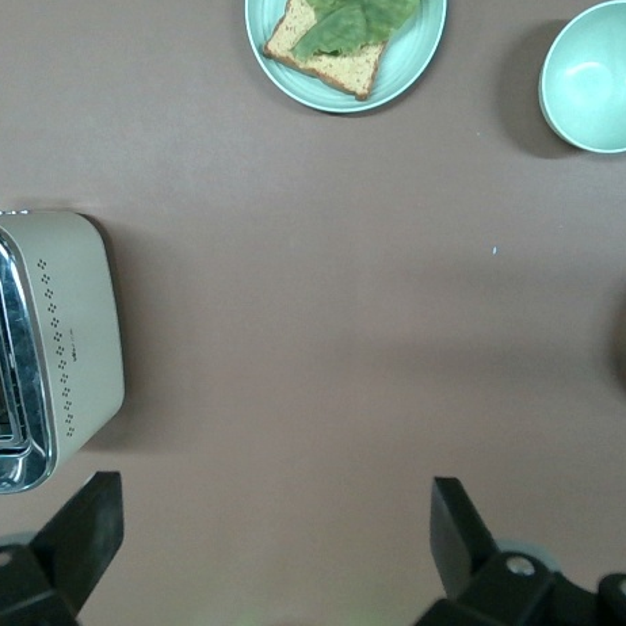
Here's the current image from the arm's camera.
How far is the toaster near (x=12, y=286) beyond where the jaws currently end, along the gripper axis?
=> 0.276 meters
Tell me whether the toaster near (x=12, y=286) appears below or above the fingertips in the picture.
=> Above
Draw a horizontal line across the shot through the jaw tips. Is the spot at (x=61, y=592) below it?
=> Yes
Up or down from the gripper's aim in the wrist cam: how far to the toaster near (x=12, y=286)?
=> Up by 0.055 meters
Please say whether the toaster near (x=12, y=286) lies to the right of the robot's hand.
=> No
